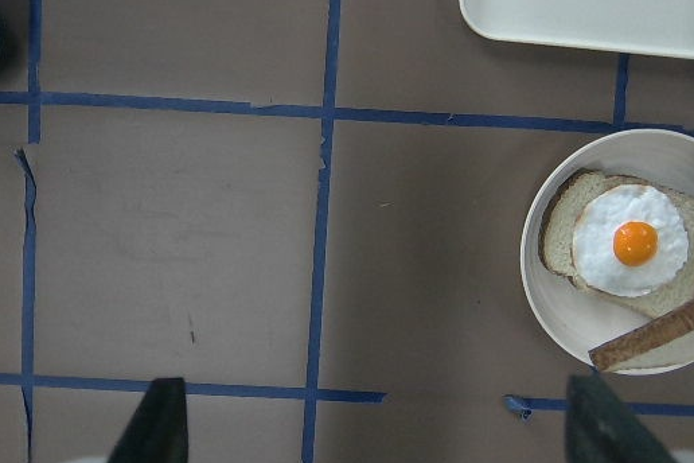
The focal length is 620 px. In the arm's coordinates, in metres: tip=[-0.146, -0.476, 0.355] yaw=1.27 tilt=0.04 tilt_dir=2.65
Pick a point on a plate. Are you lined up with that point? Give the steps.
Plate: pixel (675, 160)
Spot straight below the gripper: (334, 209)
Offset right in the picture ≈ 0.277 m
Offset up in the picture ≈ 0.039 m
Picture right, in the arm's axes = (cos(yaw), sin(yaw)) = (cos(1.27), sin(1.27)) = (0.296, 0.955)
Picture up, in the arm's axes = (-sin(yaw), cos(yaw)) = (-0.955, 0.296)
Move = offset right × picture right + offset up × picture up = 0.277 × (0.296, 0.955) + 0.039 × (-0.955, 0.296) = (0.045, 0.276) m
New position = tip + move = (-0.146, -0.476) + (0.045, 0.276) = (-0.101, -0.200) m
Distance to move = √(0.045² + 0.276²) = 0.280 m
Lined up (within 0.02 m)? 0.280 ≥ 0.02, so no
